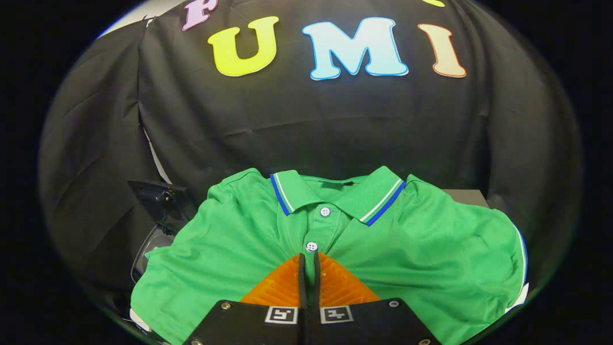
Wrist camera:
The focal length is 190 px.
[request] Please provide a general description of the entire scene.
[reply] A green polo shirt with blue and white trim on its collar is laid out before a black cloth backdrop. Large colourful letters are displayed on the backdrop. A gripper with orange fingers and black-and-white square markers extends in from the bottom of the view.
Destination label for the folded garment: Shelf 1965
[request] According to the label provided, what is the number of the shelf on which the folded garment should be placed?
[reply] The folded garment should be placed on shelf 1965.
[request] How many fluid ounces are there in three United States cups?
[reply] There are 24 United States fluid ounces in three United States cups.
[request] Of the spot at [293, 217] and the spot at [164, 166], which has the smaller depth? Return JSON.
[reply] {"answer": "spot at [293, 217]"}
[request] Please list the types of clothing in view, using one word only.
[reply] Shirt
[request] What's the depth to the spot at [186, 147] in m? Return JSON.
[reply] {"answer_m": 0.770}
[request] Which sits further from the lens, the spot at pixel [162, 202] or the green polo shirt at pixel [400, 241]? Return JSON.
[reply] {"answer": "spot at pixel [162, 202]"}
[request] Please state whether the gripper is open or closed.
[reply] The gripper is closed.
